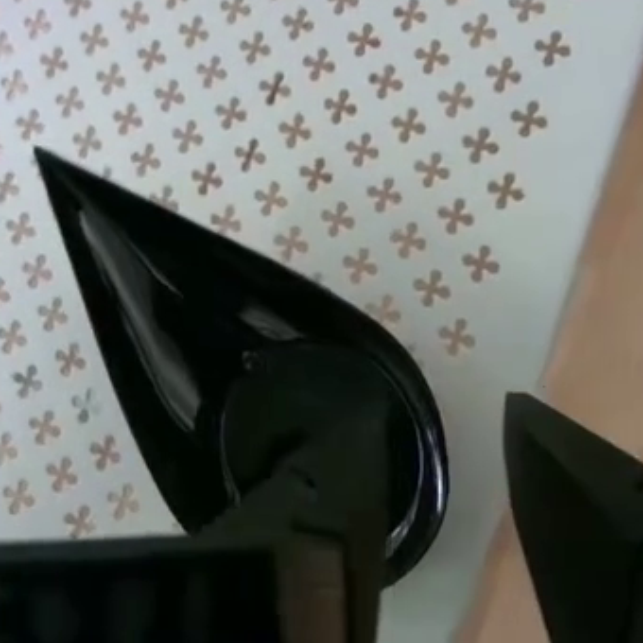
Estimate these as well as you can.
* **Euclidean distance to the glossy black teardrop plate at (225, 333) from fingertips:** 5 cm
